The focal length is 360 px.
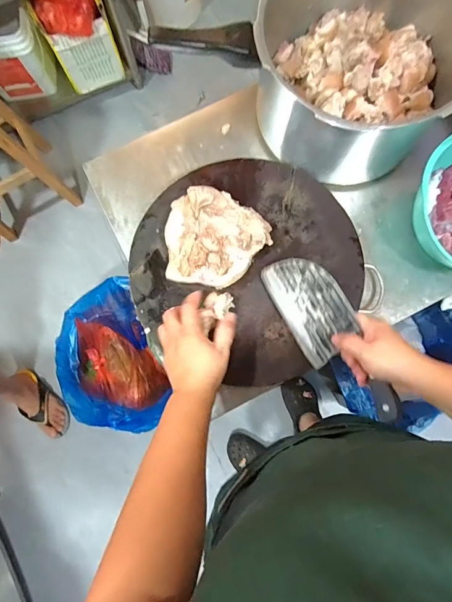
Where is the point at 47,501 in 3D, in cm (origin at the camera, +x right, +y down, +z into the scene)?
(-59.2, 66.4, 120.4)

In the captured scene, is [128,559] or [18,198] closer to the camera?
[128,559]

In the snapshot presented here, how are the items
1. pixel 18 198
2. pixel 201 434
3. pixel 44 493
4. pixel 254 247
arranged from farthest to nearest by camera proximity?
1. pixel 18 198
2. pixel 44 493
3. pixel 254 247
4. pixel 201 434

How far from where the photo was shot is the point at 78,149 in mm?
1448

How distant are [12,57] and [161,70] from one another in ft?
1.727

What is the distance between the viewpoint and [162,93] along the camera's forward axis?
58.14 inches

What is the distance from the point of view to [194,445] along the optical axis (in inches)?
15.17

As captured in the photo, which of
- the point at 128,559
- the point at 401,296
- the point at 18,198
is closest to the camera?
the point at 128,559

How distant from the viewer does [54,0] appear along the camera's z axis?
1041 mm

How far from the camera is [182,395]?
1.389 ft

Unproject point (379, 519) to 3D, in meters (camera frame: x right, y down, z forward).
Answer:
(0.085, 0.122, 0.202)

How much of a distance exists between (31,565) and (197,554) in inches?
46.31

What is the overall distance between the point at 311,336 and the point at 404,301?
18.9cm

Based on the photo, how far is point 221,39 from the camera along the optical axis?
1.609 ft

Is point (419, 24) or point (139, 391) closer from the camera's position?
point (419, 24)

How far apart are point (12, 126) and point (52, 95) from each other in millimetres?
252

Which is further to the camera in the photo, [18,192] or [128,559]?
[18,192]

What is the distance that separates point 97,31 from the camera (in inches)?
45.48

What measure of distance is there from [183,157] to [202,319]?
30.4cm

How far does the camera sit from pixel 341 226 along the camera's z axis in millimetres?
551

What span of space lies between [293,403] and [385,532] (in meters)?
1.028

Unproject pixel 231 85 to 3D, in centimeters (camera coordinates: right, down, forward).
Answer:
(2.0, -84.0, 141.5)

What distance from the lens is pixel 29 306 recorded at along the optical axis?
1343mm
